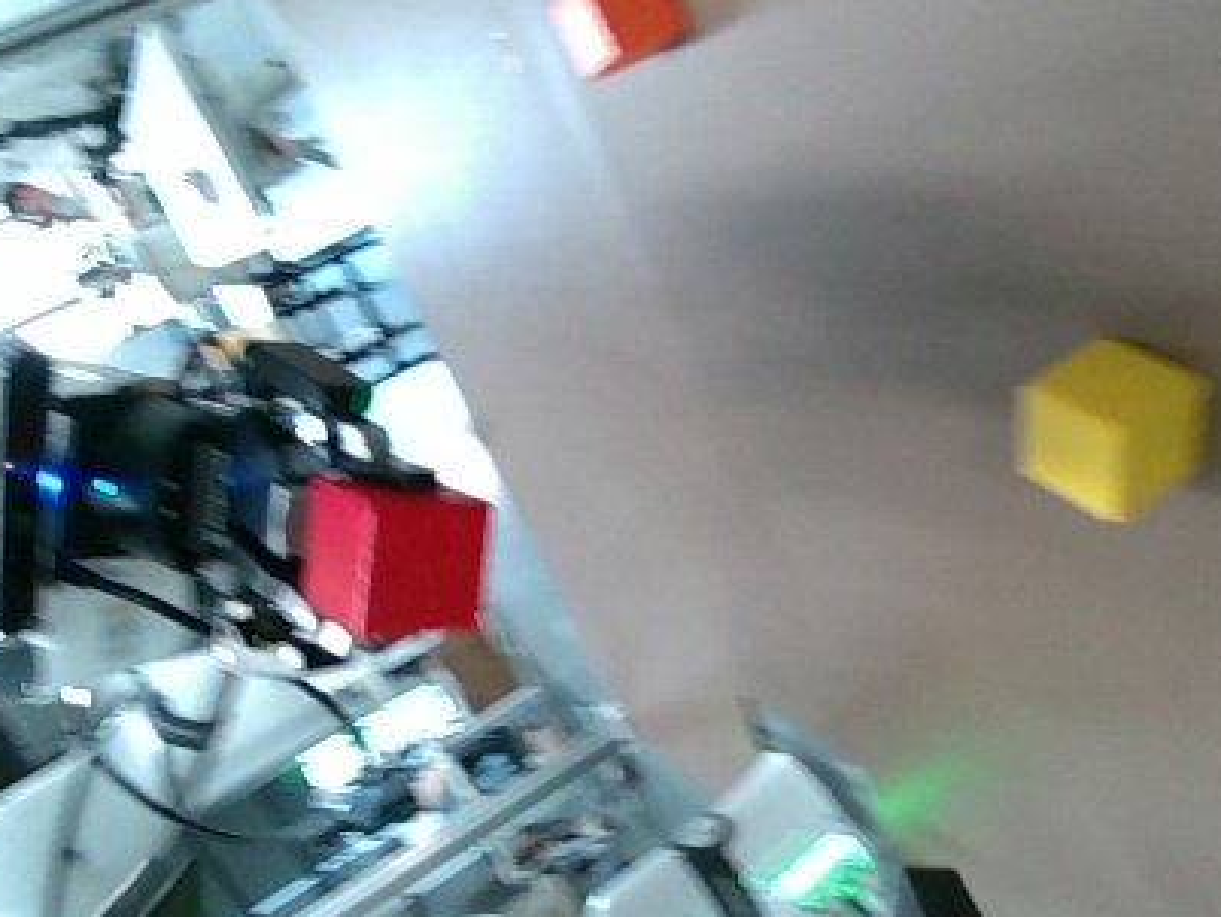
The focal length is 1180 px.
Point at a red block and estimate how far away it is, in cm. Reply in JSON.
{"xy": [396, 560], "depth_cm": 39.9}
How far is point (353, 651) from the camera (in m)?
0.426
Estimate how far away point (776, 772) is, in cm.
107.3
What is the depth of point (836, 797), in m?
1.031
